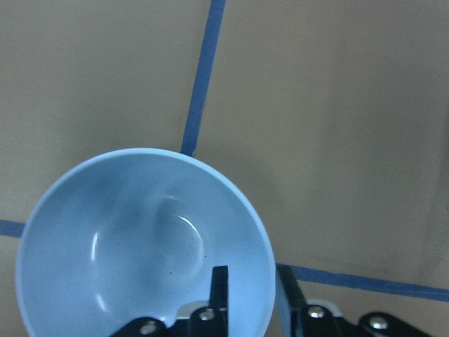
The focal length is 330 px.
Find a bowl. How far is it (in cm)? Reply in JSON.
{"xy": [141, 246], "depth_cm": 21.2}
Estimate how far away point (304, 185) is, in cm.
23.8
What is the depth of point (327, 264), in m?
0.243
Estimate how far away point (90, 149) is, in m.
0.219
